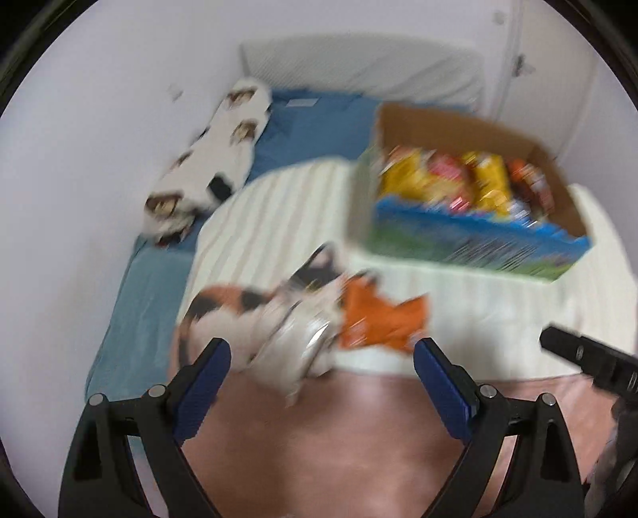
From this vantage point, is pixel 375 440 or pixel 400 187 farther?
pixel 400 187

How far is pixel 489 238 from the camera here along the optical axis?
21.0 cm

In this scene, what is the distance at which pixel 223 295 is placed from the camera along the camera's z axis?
12.05 inches

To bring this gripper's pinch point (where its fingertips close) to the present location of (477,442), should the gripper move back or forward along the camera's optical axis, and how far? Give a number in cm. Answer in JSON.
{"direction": "back", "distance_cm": 8.6}

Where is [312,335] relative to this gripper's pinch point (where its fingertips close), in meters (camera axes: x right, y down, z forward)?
(-0.010, 0.034, 0.126)

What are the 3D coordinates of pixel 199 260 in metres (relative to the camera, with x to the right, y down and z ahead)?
(-0.196, -0.018, 0.357)

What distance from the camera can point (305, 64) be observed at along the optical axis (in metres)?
1.144

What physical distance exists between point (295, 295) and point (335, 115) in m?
1.208

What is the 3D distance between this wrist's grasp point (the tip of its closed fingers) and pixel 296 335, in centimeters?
13.4

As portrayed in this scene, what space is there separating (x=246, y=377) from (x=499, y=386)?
1.018ft

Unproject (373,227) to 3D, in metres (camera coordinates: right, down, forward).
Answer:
(0.054, -0.046, 0.250)

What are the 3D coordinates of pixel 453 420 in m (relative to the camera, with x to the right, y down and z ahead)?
(0.046, 0.052, 0.065)

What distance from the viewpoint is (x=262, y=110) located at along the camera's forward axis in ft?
3.425

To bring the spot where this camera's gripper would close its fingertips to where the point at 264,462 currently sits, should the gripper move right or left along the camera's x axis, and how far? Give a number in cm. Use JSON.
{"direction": "left", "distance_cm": 6.5}

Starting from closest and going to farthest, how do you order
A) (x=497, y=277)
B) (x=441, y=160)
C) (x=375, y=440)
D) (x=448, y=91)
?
(x=375, y=440)
(x=497, y=277)
(x=441, y=160)
(x=448, y=91)

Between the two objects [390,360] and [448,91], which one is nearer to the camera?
[390,360]

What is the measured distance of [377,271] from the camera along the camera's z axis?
0.989 feet

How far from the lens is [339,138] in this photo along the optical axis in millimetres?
1019

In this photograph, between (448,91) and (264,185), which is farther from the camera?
(448,91)

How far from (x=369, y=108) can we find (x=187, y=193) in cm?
107.6

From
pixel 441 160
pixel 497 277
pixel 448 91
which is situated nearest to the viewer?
pixel 497 277

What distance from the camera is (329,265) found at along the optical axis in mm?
307

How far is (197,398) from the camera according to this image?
0.072 m

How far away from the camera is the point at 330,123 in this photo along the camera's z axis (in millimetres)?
1085

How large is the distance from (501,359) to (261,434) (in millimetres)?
303

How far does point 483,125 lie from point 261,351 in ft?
1.583

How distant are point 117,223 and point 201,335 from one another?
2.220ft
